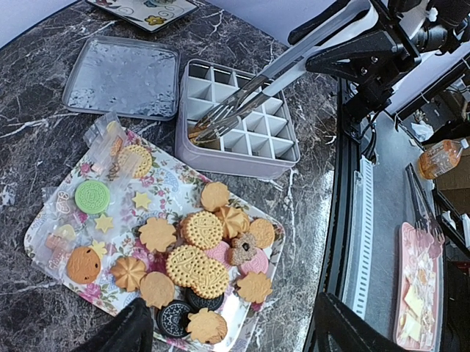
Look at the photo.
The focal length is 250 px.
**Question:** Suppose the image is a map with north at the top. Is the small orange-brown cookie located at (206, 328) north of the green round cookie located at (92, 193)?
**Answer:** no

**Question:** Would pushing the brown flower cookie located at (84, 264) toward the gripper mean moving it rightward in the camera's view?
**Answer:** yes

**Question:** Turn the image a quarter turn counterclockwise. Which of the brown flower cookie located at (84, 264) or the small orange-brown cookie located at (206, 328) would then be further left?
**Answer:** the brown flower cookie

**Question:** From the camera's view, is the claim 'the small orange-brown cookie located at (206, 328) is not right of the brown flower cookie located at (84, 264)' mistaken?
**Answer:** yes

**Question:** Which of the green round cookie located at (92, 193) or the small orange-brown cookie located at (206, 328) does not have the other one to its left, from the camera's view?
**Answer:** the green round cookie

